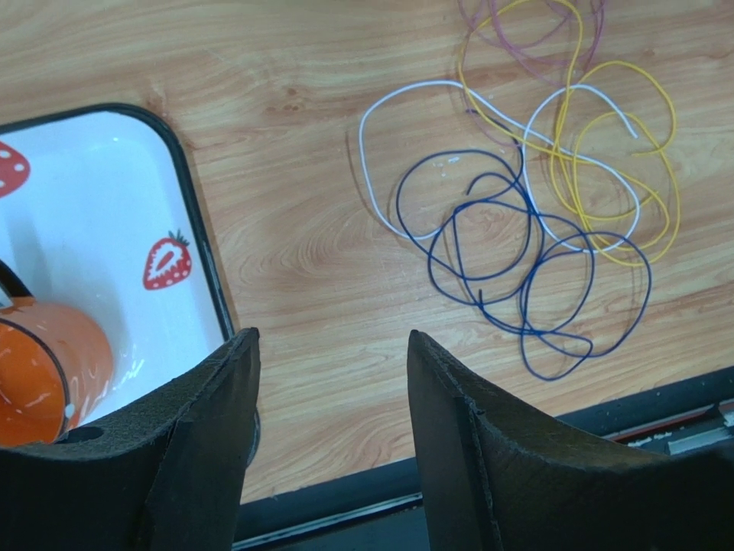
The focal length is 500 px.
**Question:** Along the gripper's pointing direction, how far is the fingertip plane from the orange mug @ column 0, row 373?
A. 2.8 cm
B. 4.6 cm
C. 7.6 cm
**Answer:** C

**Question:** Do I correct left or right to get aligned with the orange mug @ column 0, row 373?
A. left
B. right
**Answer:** A

